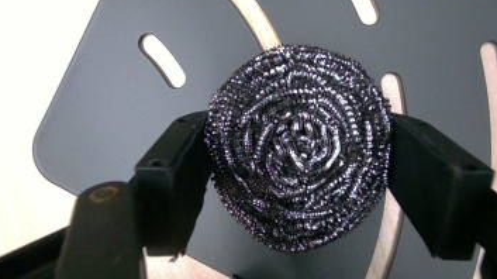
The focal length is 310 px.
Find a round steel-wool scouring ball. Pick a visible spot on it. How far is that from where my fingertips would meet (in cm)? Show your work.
Where the fingertips would meet: at (291, 133), depth ≈ 11.2 cm
Round steel-wool scouring ball: at (299, 127), depth ≈ 7.3 cm
Forward = object depth - fingertip depth = 7.3 - 11.2 = -3.9 cm
Right of the fingertips ≈ -0.1 cm
Down from the fingertips ≈ -0.4 cm
Total distance = sqrt(forward^2 + right^2 + down^2) = sqrt((-3.9)^2 + (-0.1)^2 + (-0.4)^2) = 3.9 cm
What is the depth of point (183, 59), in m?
0.124
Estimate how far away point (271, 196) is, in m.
0.074
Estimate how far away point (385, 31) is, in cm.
12.1
